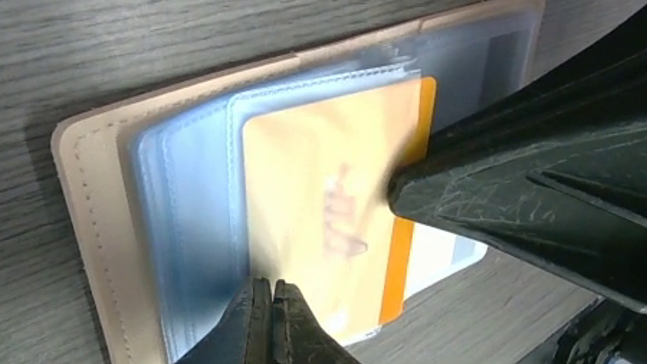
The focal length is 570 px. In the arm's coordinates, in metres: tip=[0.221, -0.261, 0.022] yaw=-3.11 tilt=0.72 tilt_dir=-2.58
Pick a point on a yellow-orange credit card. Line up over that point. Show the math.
Yellow-orange credit card: pixel (324, 197)
Going straight down, the gripper lands at: (246, 272)
Gap right in the picture ≈ 0.018 m
Gap up in the picture ≈ 0.022 m
Picture right, in the arm's axes = (cos(yaw), sin(yaw)) = (cos(-3.11), sin(-3.11)) = (-1.000, -0.032)
Picture up, in the arm's axes = (-sin(yaw), cos(yaw)) = (0.032, -1.000)
Move = gap right × picture right + gap up × picture up = 0.018 × (-1.000, -0.032) + 0.022 × (0.032, -1.000) = (-0.017, -0.023) m
New position = tip + move = (0.221, -0.261) + (-0.017, -0.023) = (0.204, -0.284) m
Length of the move = √((-0.017)² + (-0.023)²) = 0.029 m
Lined up before moving (within 0.02 m)? 0.029 ≥ 0.02, so no
